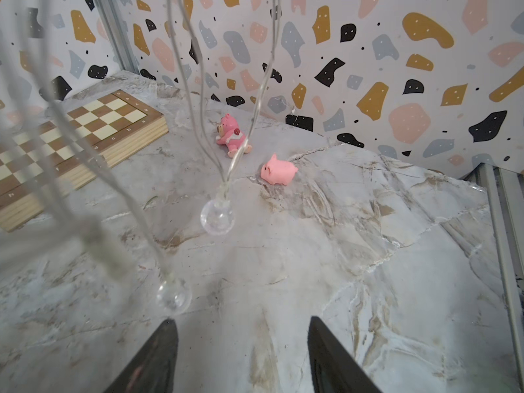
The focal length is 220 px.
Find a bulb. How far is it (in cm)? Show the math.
Location: (215, 217)
Edges: (200, 221), (232, 212)
Span in pixels = √((232 - 200)² + (221 - 212)²) = 33 px
Actual span ≈ 4.0 cm
Depth = focal length · actual span / span in pixels = 220 · 4.0 / 33 = 26.7 cm
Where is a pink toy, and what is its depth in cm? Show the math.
Location: (279, 171)
Edges: (265, 163), (291, 180)
Span in pixels = √((291 - 265)² + (180 - 163)²) = 31 px
Actual span ≈ 4.0 cm
Depth = focal length · actual span / span in pixels = 220 · 4.0 / 31 = 28.4 cm
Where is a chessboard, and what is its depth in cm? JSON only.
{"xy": [117, 123], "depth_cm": 33.3}
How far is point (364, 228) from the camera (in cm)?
26.4
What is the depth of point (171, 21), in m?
0.414
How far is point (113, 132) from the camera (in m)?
0.320
